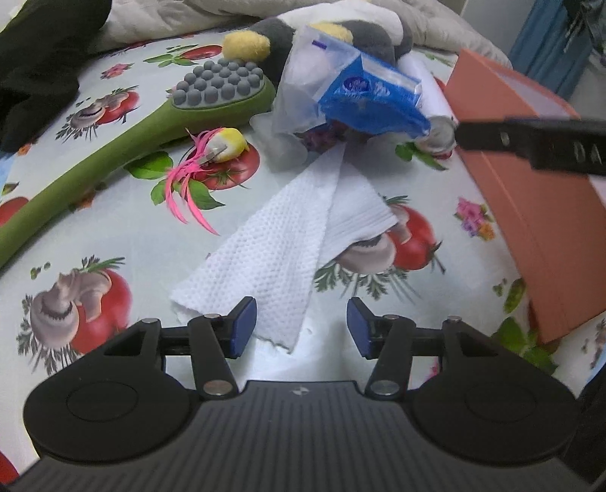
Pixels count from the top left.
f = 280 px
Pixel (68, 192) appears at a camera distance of 0.187m.
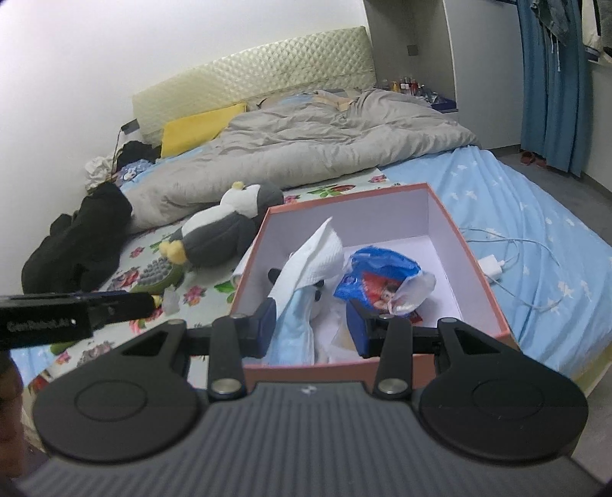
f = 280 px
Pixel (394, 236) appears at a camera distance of 0.546m.
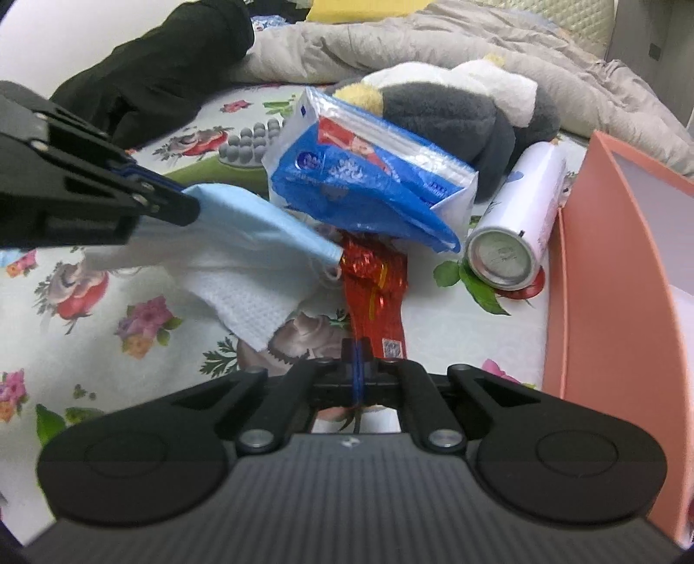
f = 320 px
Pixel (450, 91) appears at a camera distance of 0.235m.
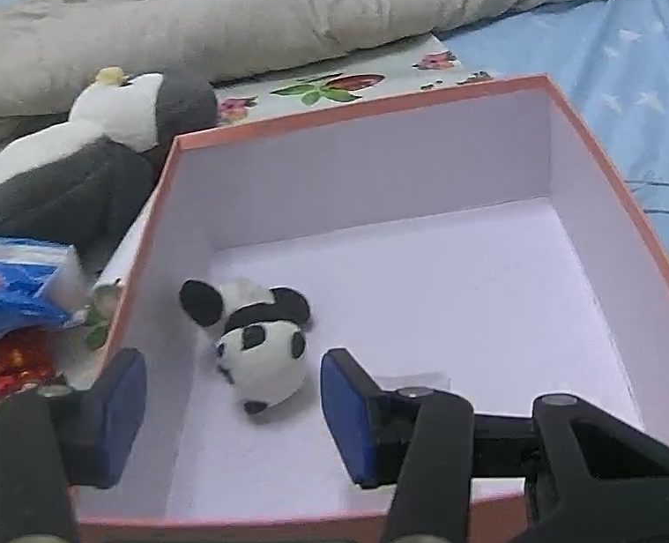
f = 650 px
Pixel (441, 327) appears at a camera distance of 0.472m.
